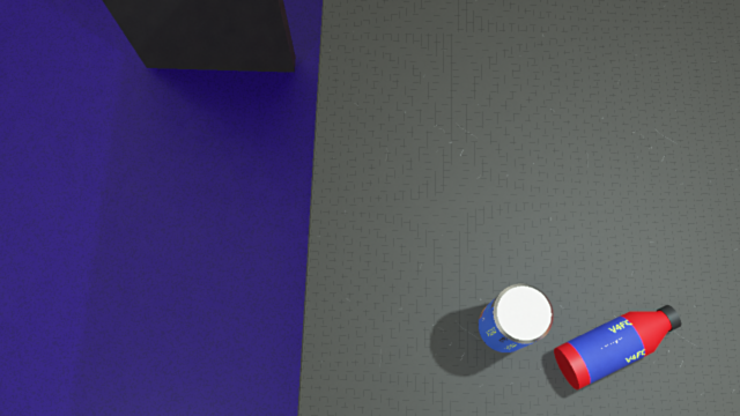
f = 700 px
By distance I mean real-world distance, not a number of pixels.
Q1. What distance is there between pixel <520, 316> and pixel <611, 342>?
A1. 14cm

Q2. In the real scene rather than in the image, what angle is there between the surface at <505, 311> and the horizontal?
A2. 0 degrees

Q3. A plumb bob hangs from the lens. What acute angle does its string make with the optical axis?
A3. 16 degrees

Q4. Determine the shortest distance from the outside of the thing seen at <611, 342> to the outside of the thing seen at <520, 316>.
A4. 3cm

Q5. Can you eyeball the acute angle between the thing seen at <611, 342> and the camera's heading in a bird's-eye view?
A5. 66 degrees

